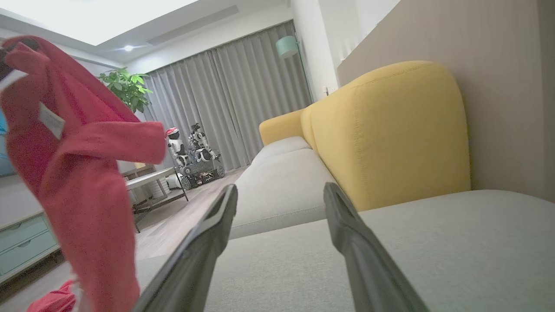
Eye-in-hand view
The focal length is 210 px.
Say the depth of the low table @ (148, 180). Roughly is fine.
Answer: Approx. 2081 millimeters.
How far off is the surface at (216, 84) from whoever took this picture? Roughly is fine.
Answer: Approx. 3667 millimeters.
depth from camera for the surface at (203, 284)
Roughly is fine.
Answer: Approx. 69 millimeters.
